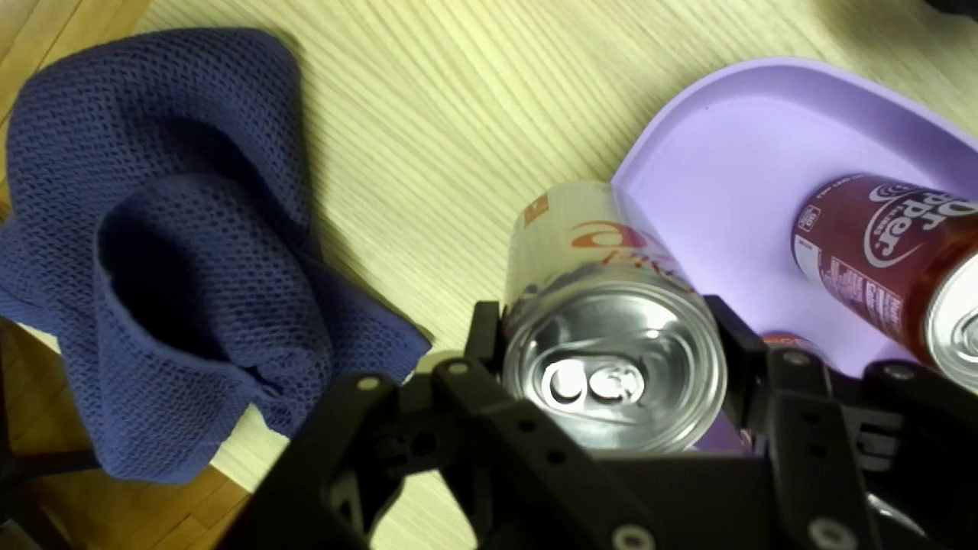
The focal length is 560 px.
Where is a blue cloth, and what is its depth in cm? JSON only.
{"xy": [244, 260], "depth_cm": 26.5}
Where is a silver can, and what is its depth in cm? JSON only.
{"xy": [611, 305], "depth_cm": 13.4}
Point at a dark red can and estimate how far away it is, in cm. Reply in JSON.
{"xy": [879, 260], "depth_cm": 20.2}
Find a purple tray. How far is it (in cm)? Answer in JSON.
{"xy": [710, 176], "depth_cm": 26.7}
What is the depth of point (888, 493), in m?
0.12
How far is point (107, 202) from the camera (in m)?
0.26
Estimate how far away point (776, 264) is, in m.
0.28
